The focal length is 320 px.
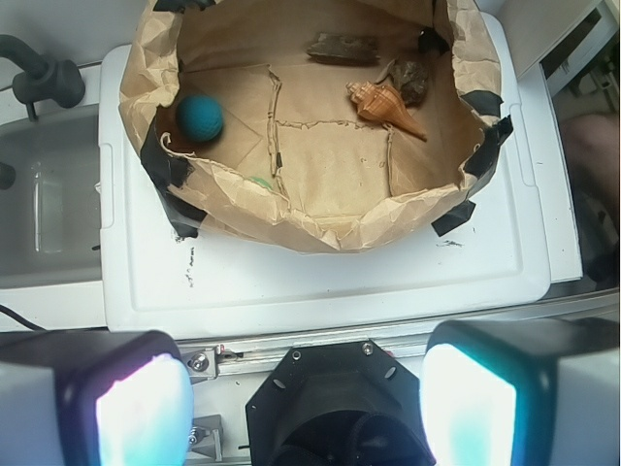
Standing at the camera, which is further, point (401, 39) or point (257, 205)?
point (401, 39)

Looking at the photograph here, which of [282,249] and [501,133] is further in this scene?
[282,249]

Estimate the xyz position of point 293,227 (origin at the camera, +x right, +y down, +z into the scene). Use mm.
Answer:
(-1, -5, 169)

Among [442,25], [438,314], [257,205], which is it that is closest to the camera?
[257,205]

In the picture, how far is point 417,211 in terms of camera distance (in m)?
0.172

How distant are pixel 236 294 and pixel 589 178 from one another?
566 millimetres

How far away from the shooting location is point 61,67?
0.299 m

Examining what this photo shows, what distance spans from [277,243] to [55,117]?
1.034ft

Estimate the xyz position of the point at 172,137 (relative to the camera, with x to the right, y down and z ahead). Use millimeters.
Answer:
(-117, -95, 300)

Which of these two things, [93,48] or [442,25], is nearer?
[442,25]

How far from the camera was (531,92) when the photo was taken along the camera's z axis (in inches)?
11.96

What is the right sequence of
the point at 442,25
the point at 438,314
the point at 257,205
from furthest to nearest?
the point at 438,314, the point at 442,25, the point at 257,205

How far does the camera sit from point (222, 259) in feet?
0.969

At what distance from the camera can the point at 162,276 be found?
29.6cm

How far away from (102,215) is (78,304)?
9.1 centimetres

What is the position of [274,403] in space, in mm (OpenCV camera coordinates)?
(-17, 135, 256)

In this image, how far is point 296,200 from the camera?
0.297m

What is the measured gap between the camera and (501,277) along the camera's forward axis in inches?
11.36

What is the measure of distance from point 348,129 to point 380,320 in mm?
181

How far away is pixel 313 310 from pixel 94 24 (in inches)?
13.56

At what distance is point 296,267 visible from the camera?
293 mm

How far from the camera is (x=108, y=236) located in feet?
0.985

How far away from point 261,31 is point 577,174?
1.755 ft
